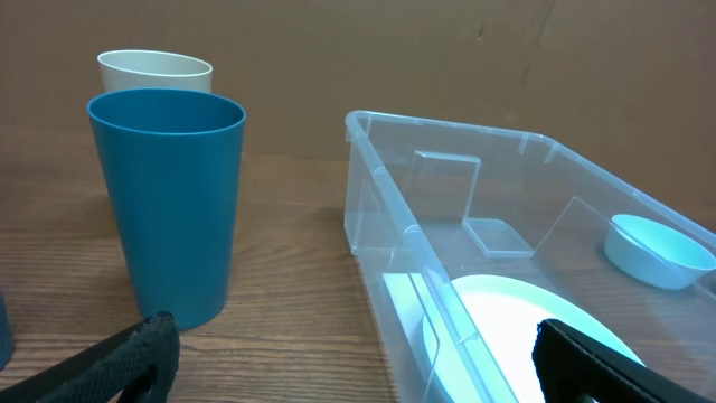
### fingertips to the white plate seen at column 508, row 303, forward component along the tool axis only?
19.6 centimetres.

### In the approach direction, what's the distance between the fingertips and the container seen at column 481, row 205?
37.9 centimetres.

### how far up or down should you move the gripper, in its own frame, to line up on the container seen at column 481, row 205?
15.2 centimetres down.

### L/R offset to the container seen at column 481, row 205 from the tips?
16.8 centimetres to the right.

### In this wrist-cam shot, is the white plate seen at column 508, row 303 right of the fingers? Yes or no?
Yes.

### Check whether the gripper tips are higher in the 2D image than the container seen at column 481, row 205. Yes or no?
No.

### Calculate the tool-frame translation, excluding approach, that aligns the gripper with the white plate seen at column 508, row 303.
14.1 centimetres to the right, 16.5 centimetres down.

